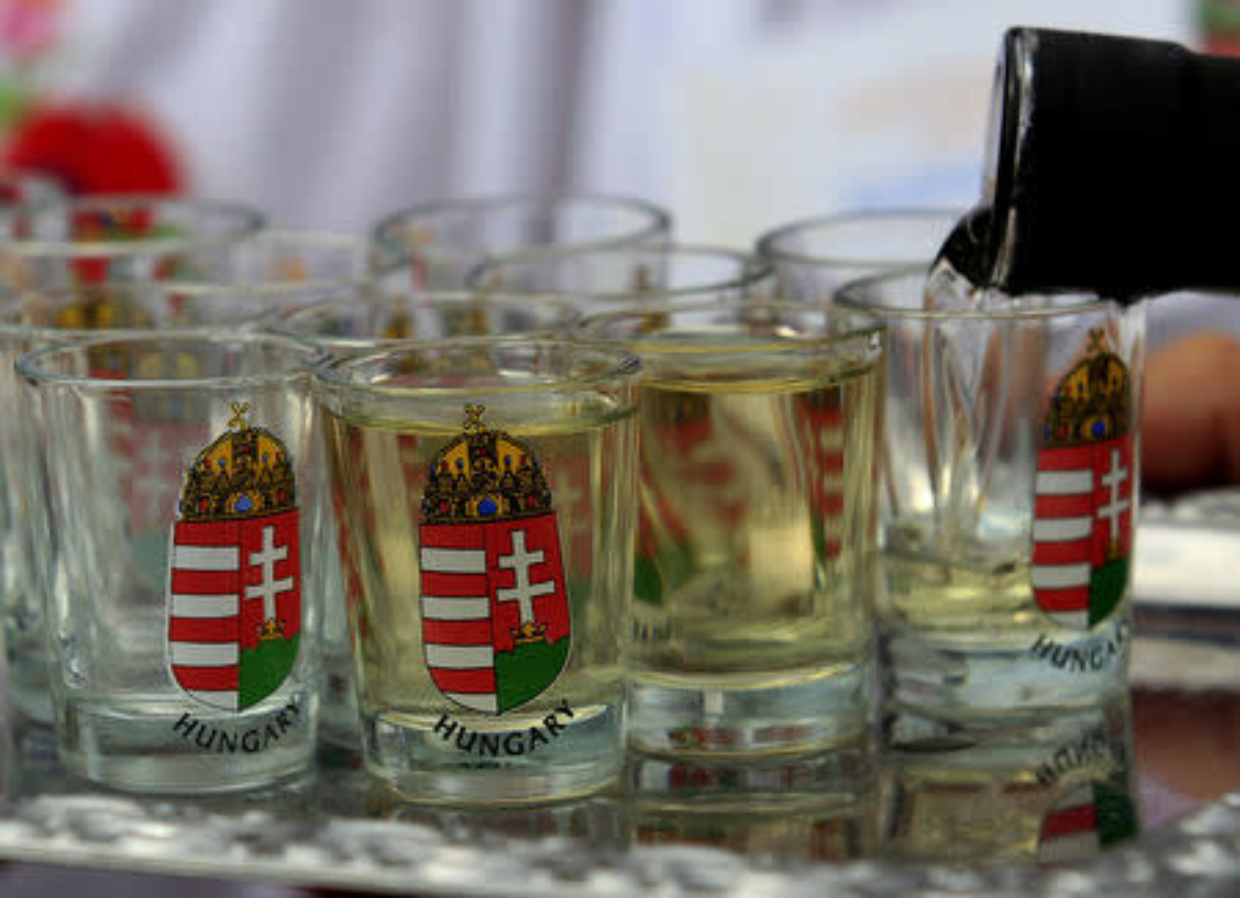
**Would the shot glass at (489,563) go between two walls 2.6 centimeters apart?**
no

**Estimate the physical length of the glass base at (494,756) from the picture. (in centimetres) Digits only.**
3.6

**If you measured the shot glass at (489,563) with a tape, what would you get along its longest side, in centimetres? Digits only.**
6.4

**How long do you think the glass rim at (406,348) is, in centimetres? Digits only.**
4.6

